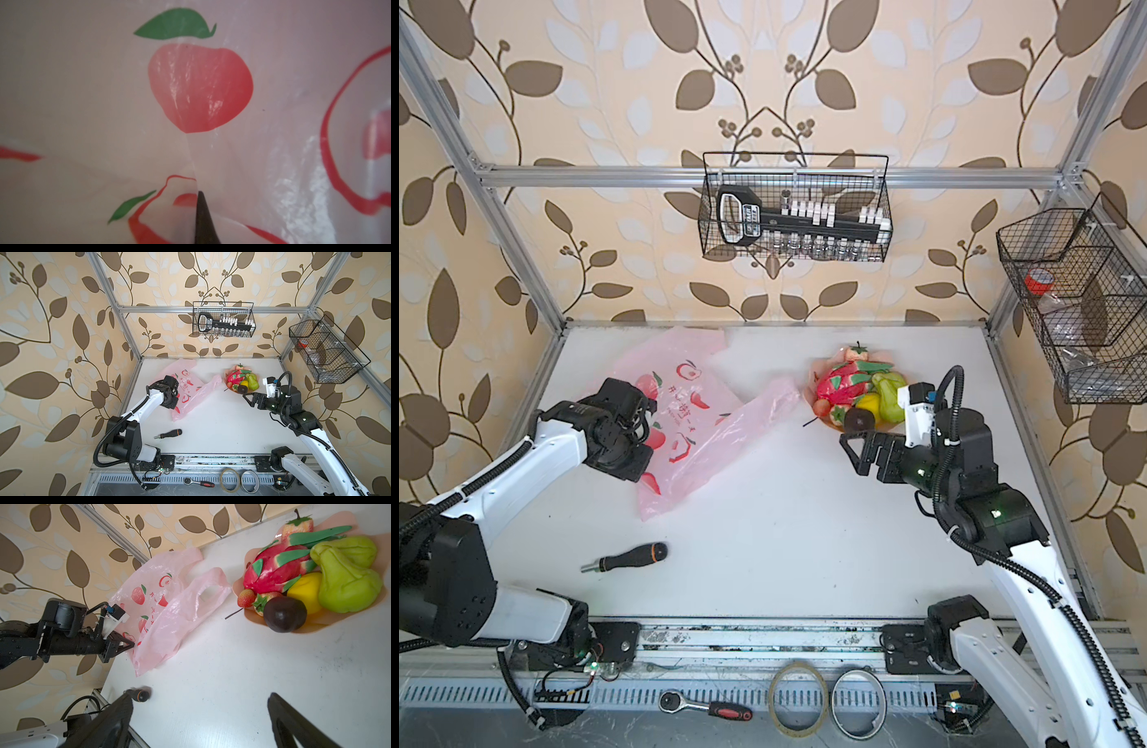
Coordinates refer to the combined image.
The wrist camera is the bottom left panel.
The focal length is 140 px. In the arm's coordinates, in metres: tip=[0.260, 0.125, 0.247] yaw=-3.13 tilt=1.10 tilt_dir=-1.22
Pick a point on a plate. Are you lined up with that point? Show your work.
Plate: at (313, 626)
Spot straight below the gripper: (265, 704)
Error right in the image ≈ 0.108 m
Error up in the image ≈ 0.103 m
Image right, in the arm's axes = (cos(yaw), sin(yaw)) = (cos(-3.13), sin(-3.13)) = (-1.000, -0.012)
Image up, in the arm's axes = (-sin(yaw), cos(yaw)) = (0.012, -1.000)
Move = error right × image right + error up × image up = 0.108 × (-1.000, -0.012) + 0.103 × (0.012, -1.000) = (-0.107, -0.104) m
Goal = tip + move = (0.260, 0.125) + (-0.107, -0.104) = (0.153, 0.021) m
Distance to move = √((-0.107)² + (-0.104)²) = 0.149 m
Lined up (within 0.02 m)? 0.149 ≥ 0.02, so no
